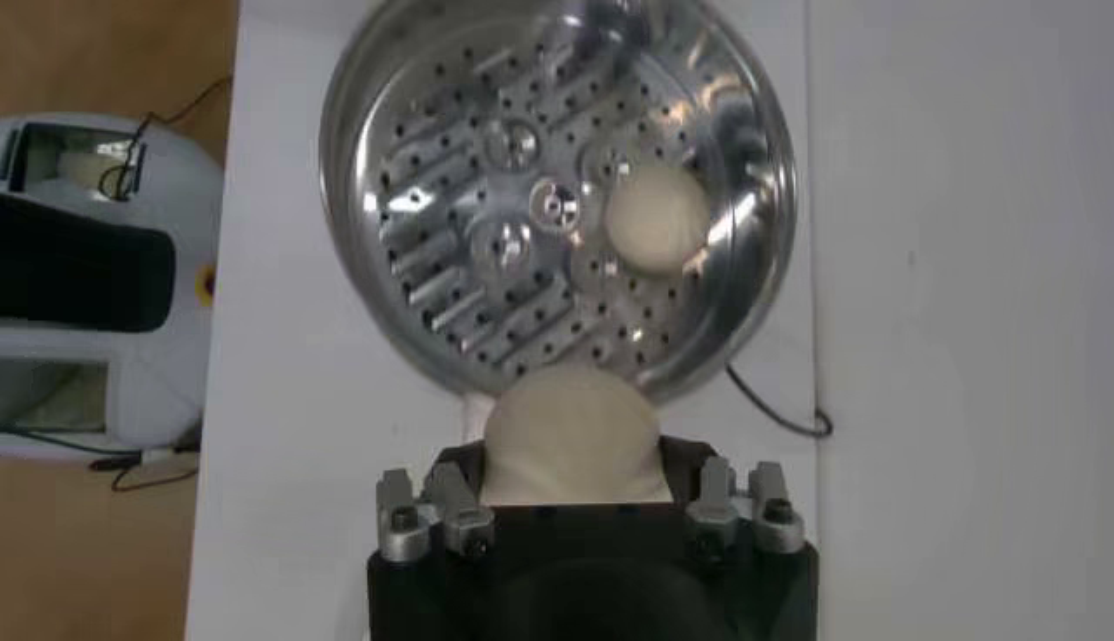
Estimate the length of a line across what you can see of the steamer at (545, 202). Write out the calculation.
Actual span ~ 28.7 cm
Edge pixels: (324, 202), (796, 202)
Span in the image = 796 - 324 = 472 px
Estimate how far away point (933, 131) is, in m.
0.646
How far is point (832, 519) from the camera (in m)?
0.580
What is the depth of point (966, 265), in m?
0.639
